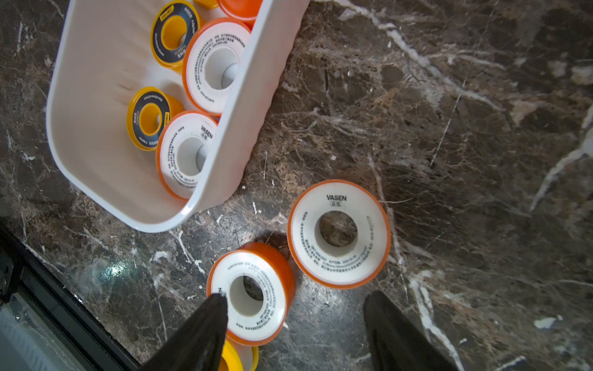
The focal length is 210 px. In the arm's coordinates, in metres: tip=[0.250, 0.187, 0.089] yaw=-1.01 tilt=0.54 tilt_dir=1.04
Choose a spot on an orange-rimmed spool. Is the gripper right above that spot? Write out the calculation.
Orange-rimmed spool: pixel (256, 318)
Spot straight below the gripper: (317, 259)
Gap right in the image ≈ -0.050 m
Gap up in the image ≈ -0.049 m
Image right, in the arm's axes = (cos(yaw), sin(yaw)) = (cos(-1.01), sin(-1.01)) = (0.532, -0.847)
Image up, in the arm's axes = (-sin(yaw), cos(yaw)) = (0.847, 0.532)
Move = gap right * image right + gap up * image up = -0.050 * (0.532, -0.847) + (-0.049) * (0.847, 0.532) = (-0.068, 0.016) m
Goal = tip + move = (0.250, 0.187) + (-0.068, 0.016) = (0.182, 0.203) m
Length of the move = sqrt((-0.068)^2 + 0.016^2) = 0.070 m
Lined up (within 0.02 m)? 0.070 >= 0.02, so no
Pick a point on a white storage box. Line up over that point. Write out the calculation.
White storage box: pixel (106, 63)
Spot straight below the gripper: (317, 259)
Gap right in the image ≈ -0.188 m
Gap up in the image ≈ 0.150 m
Image right, in the arm's axes = (cos(yaw), sin(yaw)) = (cos(-1.01), sin(-1.01)) = (0.532, -0.847)
Image up, in the arm's axes = (-sin(yaw), cos(yaw)) = (0.847, 0.532)
Move = gap right * image right + gap up * image up = -0.188 * (0.532, -0.847) + 0.150 * (0.847, 0.532) = (0.027, 0.239) m
Goal = tip + move = (0.250, 0.187) + (0.027, 0.239) = (0.277, 0.426) m
Length of the move = sqrt(0.027^2 + 0.239^2) = 0.241 m
Lined up to begin with (within 0.02 m)? 0.241 >= 0.02, so no
